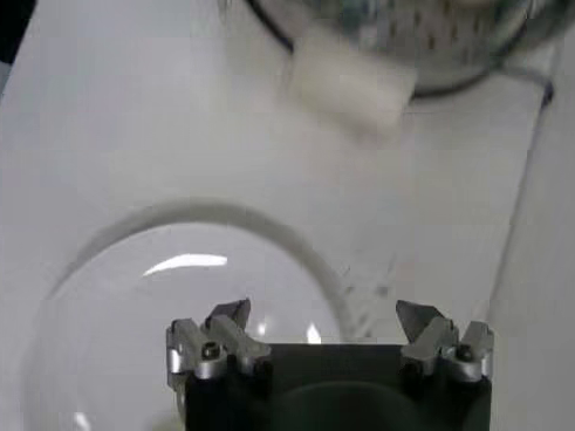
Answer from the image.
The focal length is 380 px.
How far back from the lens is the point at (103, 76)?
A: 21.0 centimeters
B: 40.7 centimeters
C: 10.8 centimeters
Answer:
B
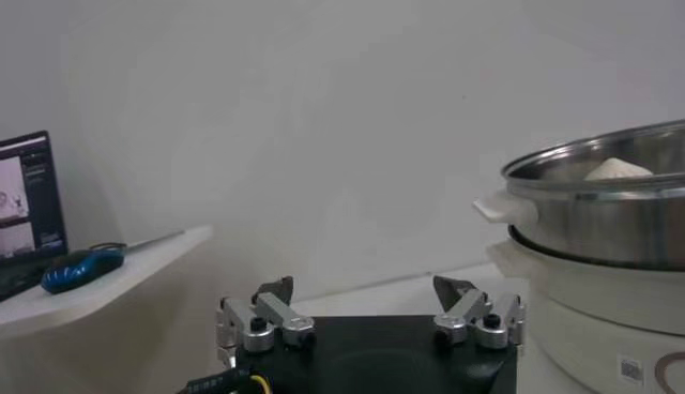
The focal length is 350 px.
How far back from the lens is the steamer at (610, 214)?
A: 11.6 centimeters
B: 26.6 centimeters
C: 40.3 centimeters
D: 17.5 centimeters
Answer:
B
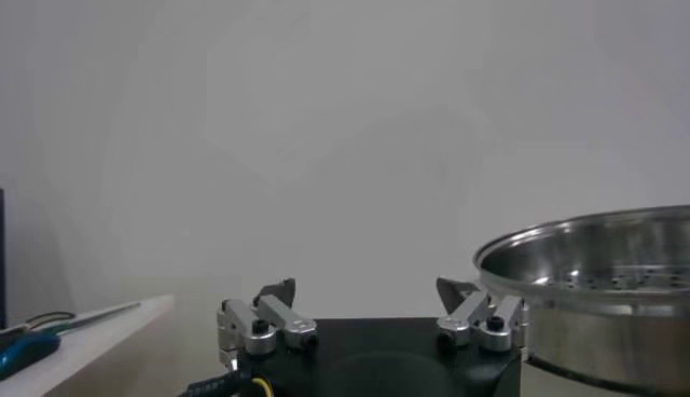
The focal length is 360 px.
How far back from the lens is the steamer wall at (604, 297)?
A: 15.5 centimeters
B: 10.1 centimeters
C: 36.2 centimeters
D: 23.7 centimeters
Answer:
D
